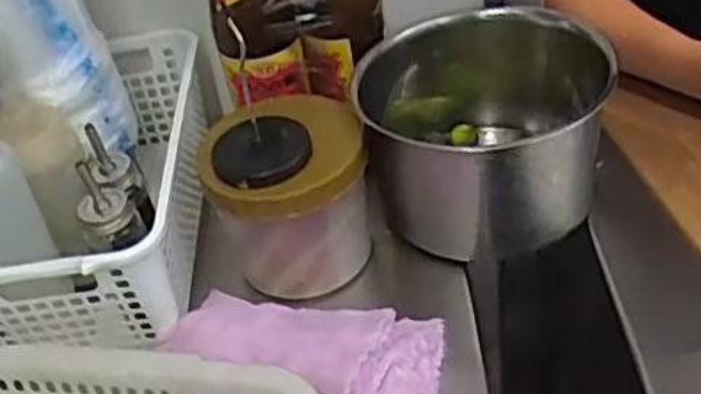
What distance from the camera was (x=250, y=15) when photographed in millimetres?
648

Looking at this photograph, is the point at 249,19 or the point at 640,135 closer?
the point at 249,19

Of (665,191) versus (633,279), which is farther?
(665,191)

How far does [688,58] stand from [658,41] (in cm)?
3.9

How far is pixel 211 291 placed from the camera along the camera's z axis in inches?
25.66

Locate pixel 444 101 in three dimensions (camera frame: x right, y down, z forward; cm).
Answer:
(8.6, -8.8, 77.6)

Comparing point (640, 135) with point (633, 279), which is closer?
point (633, 279)

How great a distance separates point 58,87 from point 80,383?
0.230 m

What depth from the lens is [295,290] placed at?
0.654 metres

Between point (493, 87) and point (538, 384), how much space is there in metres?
0.427

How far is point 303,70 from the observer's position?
69.8 centimetres

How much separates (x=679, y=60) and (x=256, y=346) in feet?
1.496

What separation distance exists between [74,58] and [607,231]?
1.363 feet

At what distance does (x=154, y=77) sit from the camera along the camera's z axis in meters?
0.761

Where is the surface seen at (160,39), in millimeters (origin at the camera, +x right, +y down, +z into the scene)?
(-166, -138, 740)

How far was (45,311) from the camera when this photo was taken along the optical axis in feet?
1.895

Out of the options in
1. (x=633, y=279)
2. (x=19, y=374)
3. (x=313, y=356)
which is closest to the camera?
(x=19, y=374)

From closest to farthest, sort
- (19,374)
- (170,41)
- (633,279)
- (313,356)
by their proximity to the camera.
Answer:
(19,374) < (313,356) < (633,279) < (170,41)

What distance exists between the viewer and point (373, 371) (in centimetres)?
54.7

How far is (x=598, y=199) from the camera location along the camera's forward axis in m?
0.643

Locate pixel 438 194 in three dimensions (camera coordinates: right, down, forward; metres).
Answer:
(0.064, -0.002, 0.615)

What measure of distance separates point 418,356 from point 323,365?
2.50 inches

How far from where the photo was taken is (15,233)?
56.2 cm
